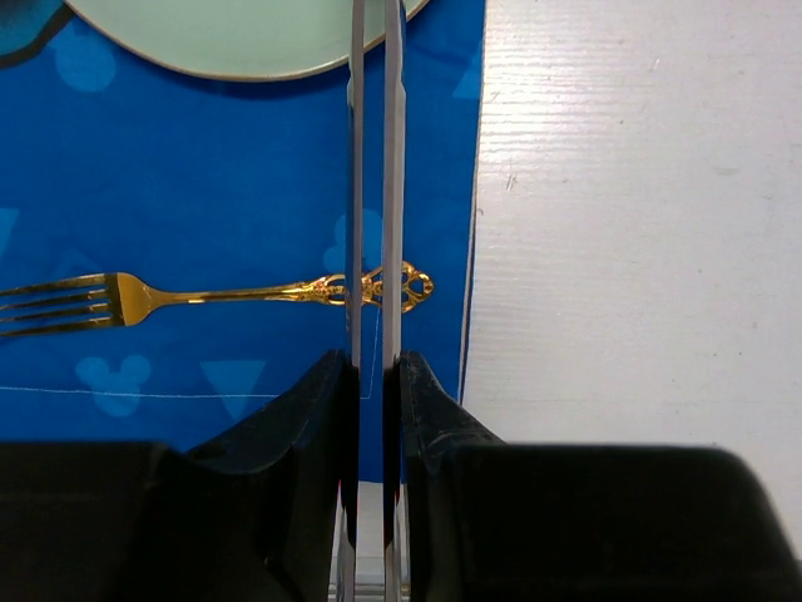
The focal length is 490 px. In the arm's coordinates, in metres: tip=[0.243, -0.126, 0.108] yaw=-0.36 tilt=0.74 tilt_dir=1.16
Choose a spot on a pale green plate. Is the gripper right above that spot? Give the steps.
Pale green plate: at (257, 40)
Going straight down, the gripper lands at: (374, 313)
Error right in the picture ≈ -0.049 m
Error up in the picture ≈ 0.119 m
Picture right, in the arm's axes = (cos(yaw), sin(yaw)) = (cos(-0.36), sin(-0.36)) = (0.936, -0.352)
Picture up, in the arm's axes = (-sin(yaw), cos(yaw)) = (0.352, 0.936)
Move = error right × picture right + error up × picture up = -0.049 × (0.936, -0.352) + 0.119 × (0.352, 0.936) = (-0.004, 0.129) m
New position = tip + move = (0.243, -0.126) + (-0.004, 0.129) = (0.239, 0.003) m
Distance to move = √((-0.004)² + 0.129²) = 0.129 m
Lined up (within 0.02 m)? 0.129 ≥ 0.02, so no
